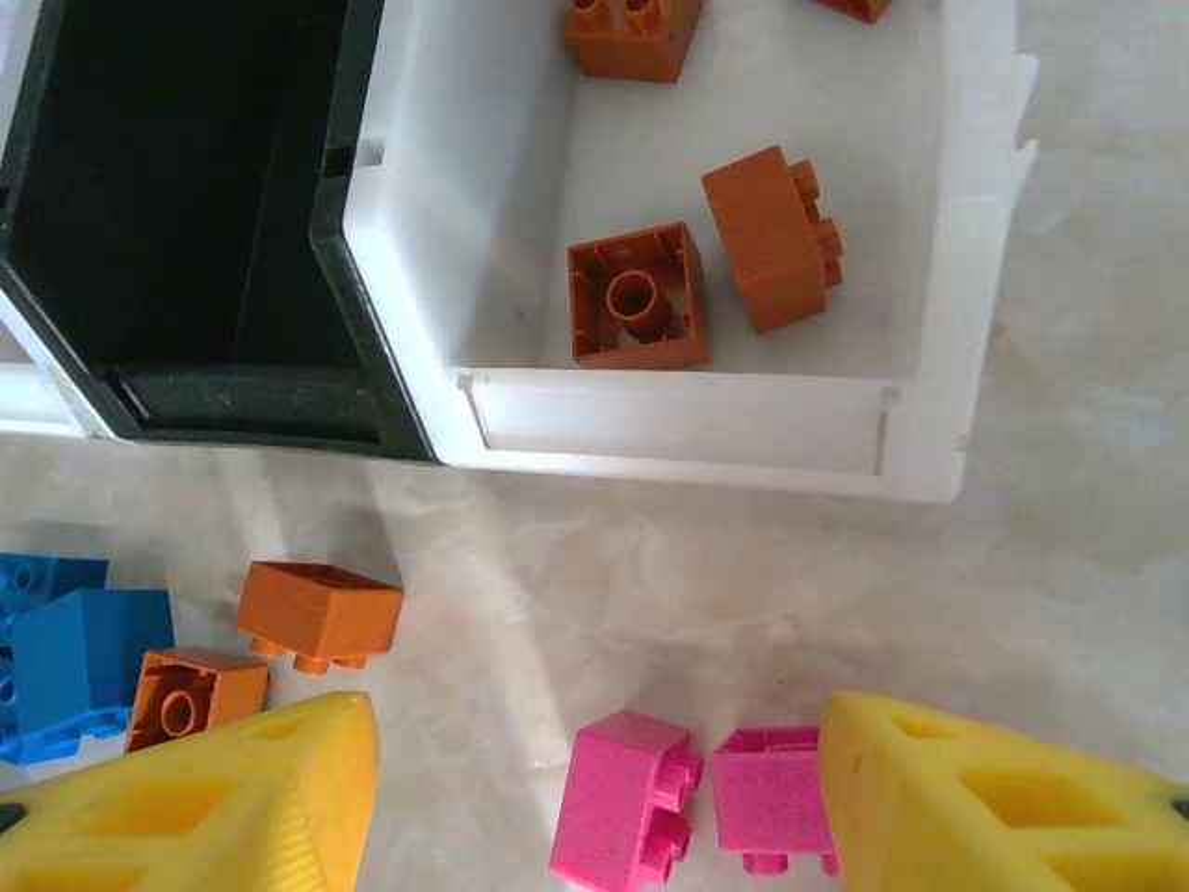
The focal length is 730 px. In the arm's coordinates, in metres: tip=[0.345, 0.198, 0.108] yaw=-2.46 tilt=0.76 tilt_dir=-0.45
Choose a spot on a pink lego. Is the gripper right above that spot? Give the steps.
Pink lego: at (621, 840)
Going straight down, the gripper lands at: (743, 675)
Offset right in the image ≈ -0.021 m
Offset up in the image ≈ -0.033 m
Image right, in the arm's axes = (cos(yaw), sin(yaw)) = (cos(-2.46), sin(-2.46)) = (-0.777, -0.630)
Image up, in the arm's axes = (-sin(yaw), cos(yaw)) = (0.630, -0.777)
Move = offset right × image right + offset up × image up = -0.021 × (-0.777, -0.630) + (-0.033) × (0.630, -0.777) = (-0.004, 0.039) m
Target = tip + move = (0.345, 0.198) + (-0.004, 0.039) = (0.341, 0.237) m
Length of the move = √((-0.004)² + 0.039²) = 0.039 m
Lined up (within 0.02 m)? 0.039 ≥ 0.02, so no
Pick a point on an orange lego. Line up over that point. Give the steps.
Orange lego: at (320, 612)
Going straight down, the gripper lands at: (743, 675)
Offset right in the image ≈ -0.103 m
Offset up in the image ≈ 0.016 m
Image right, in the arm's axes = (cos(yaw), sin(yaw)) = (cos(-2.46), sin(-2.46)) = (-0.777, -0.630)
Image up, in the arm's axes = (-sin(yaw), cos(yaw)) = (0.630, -0.777)
Move = offset right × image right + offset up × image up = -0.103 × (-0.777, -0.630) + 0.016 × (0.630, -0.777) = (0.090, 0.052) m
Target = tip + move = (0.345, 0.198) + (0.090, 0.052) = (0.435, 0.250) m
Length of the move = √(0.090² + 0.052²) = 0.104 m
Lined up before the move (within 0.02 m)? 0.104 ≥ 0.02, so no
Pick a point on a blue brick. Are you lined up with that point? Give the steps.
Blue brick: at (80, 645)
Going straight down, the gripper lands at: (743, 675)
Offset right in the image ≈ -0.195 m
Offset up in the image ≈ 0.006 m
Image right, in the arm's axes = (cos(yaw), sin(yaw)) = (cos(-2.46), sin(-2.46)) = (-0.777, -0.630)
Image up, in the arm's axes = (-sin(yaw), cos(yaw)) = (0.630, -0.777)
Move = offset right × image right + offset up × image up = -0.195 × (-0.777, -0.630) + 0.006 × (0.630, -0.777) = (0.155, 0.118) m
Target = tip + move = (0.345, 0.198) + (0.155, 0.118) = (0.500, 0.316) m
Length of the move = √(0.155² + 0.118²) = 0.195 m
Lined up (within 0.02 m)? 0.195 ≥ 0.02, so no
